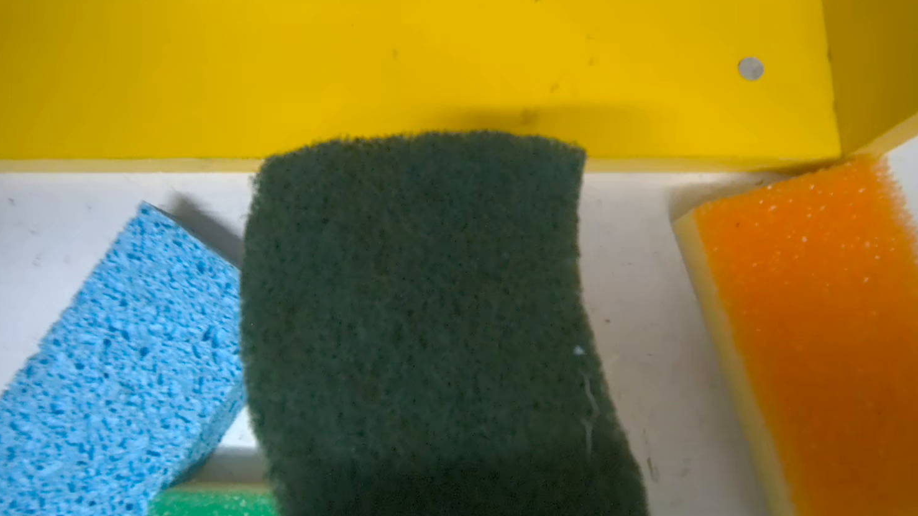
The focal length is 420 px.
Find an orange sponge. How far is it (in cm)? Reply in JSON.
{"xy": [852, 350], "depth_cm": 13.7}
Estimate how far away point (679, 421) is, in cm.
15.5
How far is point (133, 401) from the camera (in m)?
0.154
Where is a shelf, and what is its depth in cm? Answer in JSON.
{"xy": [336, 40], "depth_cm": 17.8}
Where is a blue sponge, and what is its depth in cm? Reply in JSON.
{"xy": [97, 395], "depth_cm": 15.5}
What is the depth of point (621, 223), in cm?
16.9
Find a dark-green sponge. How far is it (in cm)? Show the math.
Position in the image: (426, 323)
Endpoints: (261, 447), (607, 388)
Size in the image = sqrt((607 - 261)^2 + (447 - 388)^2) = 351 px
Actual size: about 6.2 cm
Distance = focal length * actual size / size in the image = 420 * 6.2 / 351 = 7.4 cm
